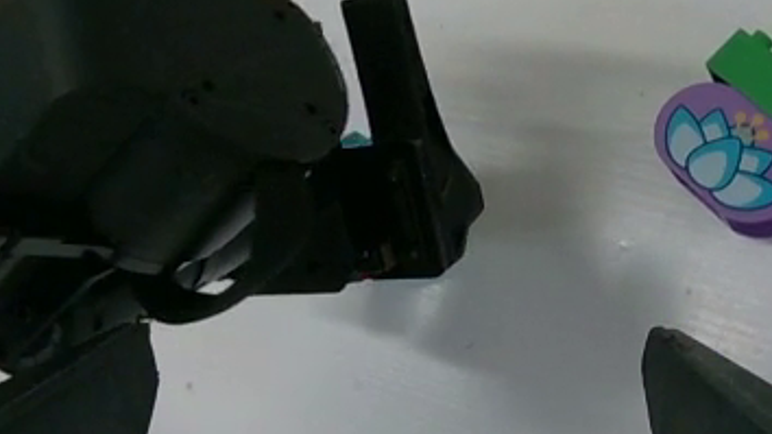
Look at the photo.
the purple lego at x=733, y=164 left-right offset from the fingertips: 11.8cm to the right
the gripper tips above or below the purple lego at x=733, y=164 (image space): below
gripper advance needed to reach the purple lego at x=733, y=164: 14.6cm
